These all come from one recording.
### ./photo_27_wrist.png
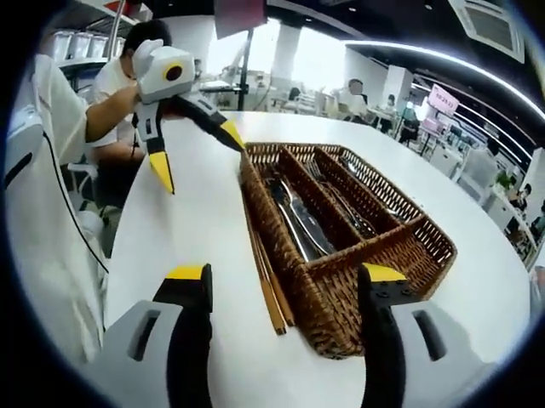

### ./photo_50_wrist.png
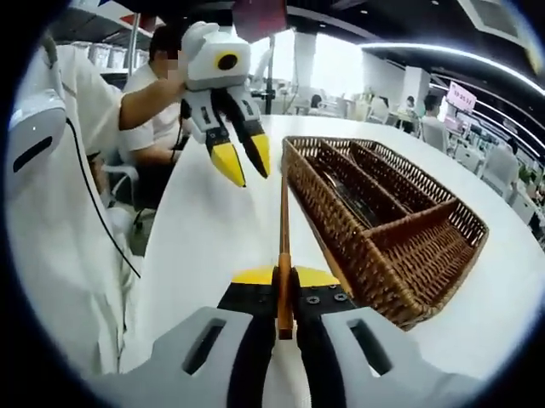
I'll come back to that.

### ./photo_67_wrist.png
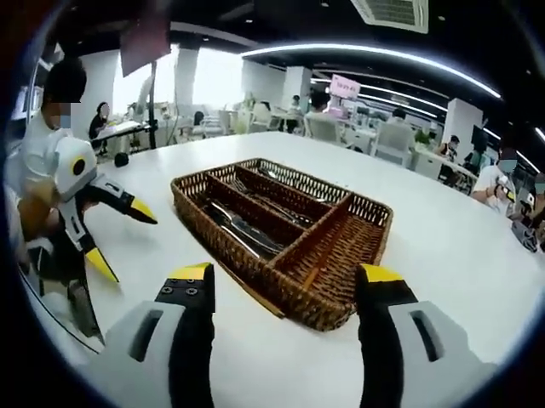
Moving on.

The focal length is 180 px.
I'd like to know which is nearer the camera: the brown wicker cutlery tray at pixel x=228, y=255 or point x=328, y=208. the brown wicker cutlery tray at pixel x=228, y=255
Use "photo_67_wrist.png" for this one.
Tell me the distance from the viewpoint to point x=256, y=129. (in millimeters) approximately 3424 mm
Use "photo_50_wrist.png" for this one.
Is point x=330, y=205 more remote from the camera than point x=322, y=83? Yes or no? no
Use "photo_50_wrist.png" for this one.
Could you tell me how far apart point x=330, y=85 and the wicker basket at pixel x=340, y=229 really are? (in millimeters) approximately 4390 mm
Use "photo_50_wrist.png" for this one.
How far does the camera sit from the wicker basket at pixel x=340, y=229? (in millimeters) approximately 166 mm
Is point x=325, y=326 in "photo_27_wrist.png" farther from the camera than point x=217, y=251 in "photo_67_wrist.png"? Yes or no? no
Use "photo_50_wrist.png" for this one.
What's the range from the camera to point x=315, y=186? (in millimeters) approximately 217 mm
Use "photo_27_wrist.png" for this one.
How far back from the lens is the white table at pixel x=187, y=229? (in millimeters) approximately 206 mm
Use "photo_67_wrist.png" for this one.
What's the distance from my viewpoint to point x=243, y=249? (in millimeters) approximately 180 mm
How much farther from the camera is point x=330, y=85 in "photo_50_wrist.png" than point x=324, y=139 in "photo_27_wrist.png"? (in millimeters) 3010 mm
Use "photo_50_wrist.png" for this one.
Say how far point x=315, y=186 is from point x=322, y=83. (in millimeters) approximately 4264 mm
